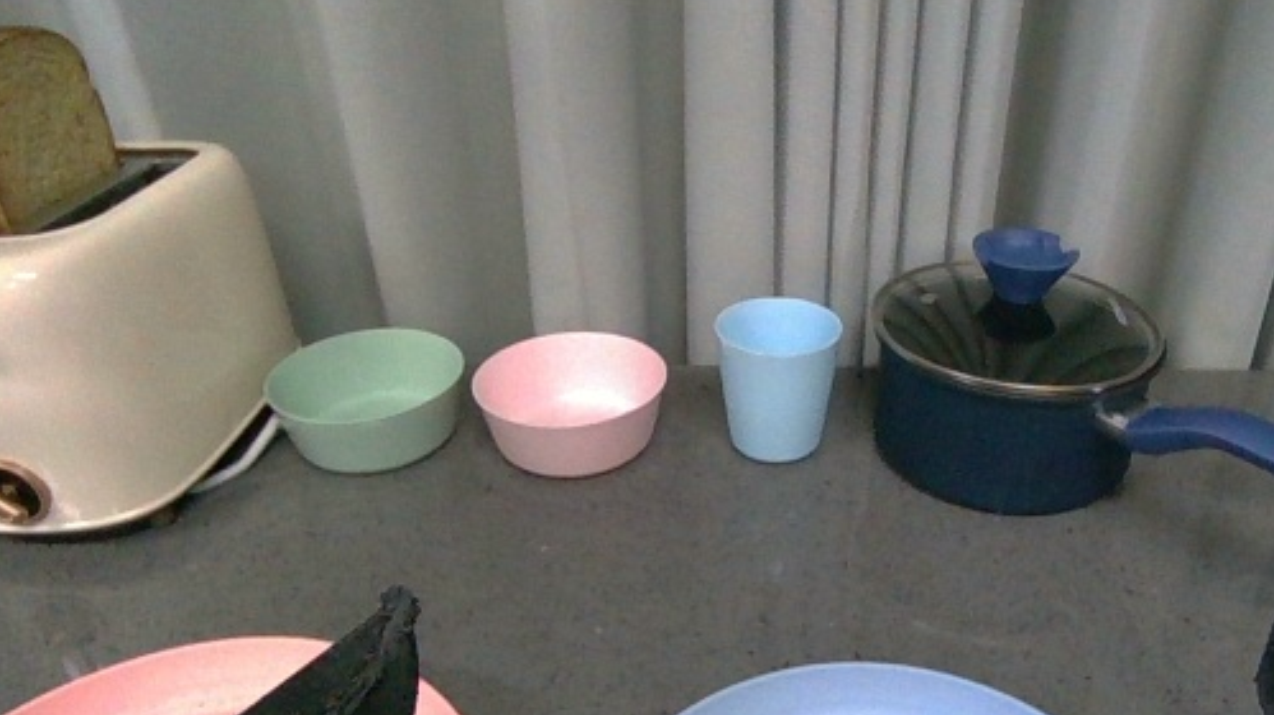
Input: If a divider were set up midway between the dark blue saucepan and the cream toaster, which compartment would the dark blue saucepan end up in, from the camera's view: right or left?
Output: right
Input: Explaining to a person looking back at the camera: is the cream toaster on their right or left relative to the light blue cup?
Output: right
Input: Leave the rightmost of the two items and take the other. Which one gets taken, the light blue cup or the dark blue saucepan?
Output: the light blue cup
